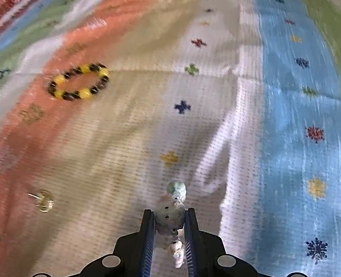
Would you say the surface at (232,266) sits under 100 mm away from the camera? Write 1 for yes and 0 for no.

1

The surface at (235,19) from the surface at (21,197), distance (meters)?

It's about 0.379 m.

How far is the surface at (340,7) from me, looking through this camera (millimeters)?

It's roughly 394 mm from the lens.

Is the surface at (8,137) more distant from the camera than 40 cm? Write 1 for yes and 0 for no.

0

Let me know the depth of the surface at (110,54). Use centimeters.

It's about 30.7 cm away.

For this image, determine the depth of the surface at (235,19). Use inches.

Roughly 13.0 in from the viewpoint.

